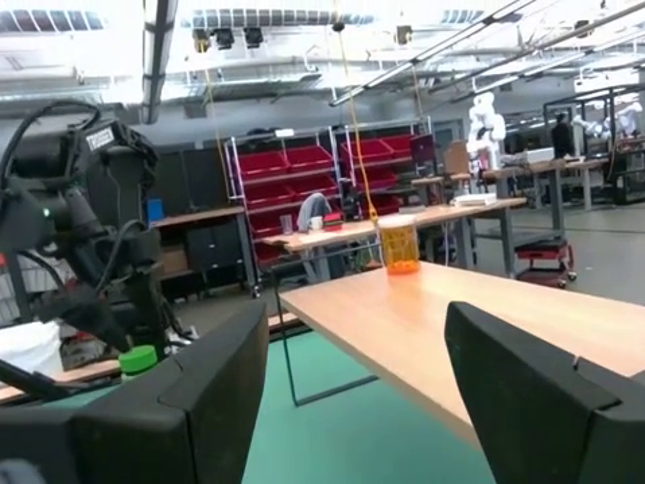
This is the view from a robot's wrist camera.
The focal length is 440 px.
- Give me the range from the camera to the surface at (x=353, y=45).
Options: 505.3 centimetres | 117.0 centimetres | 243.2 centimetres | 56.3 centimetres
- 505.3 centimetres
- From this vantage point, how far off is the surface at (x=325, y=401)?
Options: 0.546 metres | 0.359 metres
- 0.546 metres
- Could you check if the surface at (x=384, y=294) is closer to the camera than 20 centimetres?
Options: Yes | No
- No
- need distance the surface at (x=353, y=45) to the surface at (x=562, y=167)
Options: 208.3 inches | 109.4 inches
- 109.4 inches
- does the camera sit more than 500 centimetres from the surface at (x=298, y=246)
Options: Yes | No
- No
